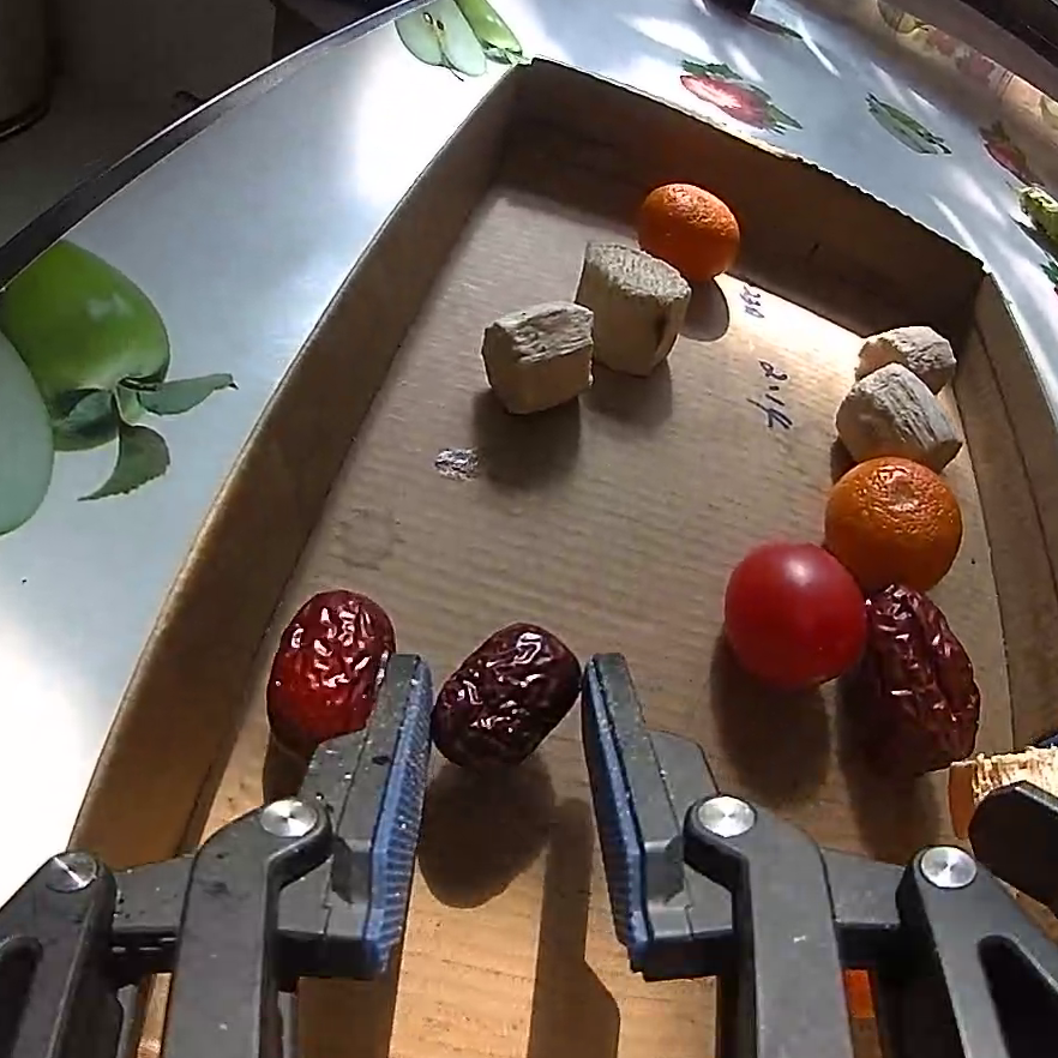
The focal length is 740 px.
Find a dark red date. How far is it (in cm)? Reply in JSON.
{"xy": [521, 678], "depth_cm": 11.9}
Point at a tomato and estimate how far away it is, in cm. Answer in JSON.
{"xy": [794, 607], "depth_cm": 13.7}
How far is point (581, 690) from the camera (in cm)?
12.5
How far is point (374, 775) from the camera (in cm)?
9.0
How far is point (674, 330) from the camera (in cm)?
19.4
